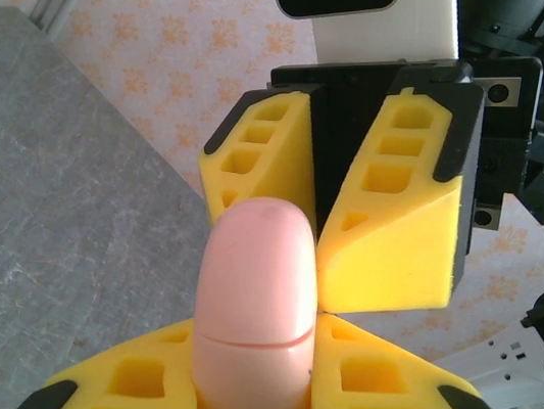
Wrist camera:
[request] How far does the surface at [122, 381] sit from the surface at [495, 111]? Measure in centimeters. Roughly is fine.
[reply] Around 14 centimeters
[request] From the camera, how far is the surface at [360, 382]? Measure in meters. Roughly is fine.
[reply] Around 0.07 meters
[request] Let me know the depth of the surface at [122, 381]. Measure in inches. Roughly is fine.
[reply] Around 3 inches
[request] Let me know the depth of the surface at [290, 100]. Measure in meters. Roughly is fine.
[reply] Around 0.13 meters
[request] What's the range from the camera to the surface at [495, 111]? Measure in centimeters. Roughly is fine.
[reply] Around 14 centimeters
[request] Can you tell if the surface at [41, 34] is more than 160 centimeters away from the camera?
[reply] Nope
